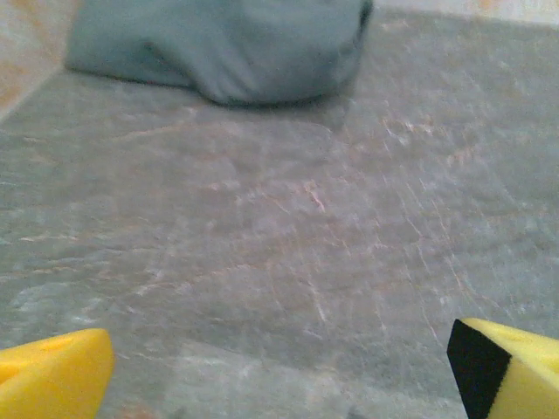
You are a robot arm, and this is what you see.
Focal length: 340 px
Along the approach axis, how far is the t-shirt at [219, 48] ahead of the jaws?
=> approximately 20.3 centimetres
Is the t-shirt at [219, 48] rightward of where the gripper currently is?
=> no
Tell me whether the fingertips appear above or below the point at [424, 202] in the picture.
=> below
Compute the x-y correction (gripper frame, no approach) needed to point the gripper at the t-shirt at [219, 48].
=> left 4.4 centimetres, up 7.0 centimetres
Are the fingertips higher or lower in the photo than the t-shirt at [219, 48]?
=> lower
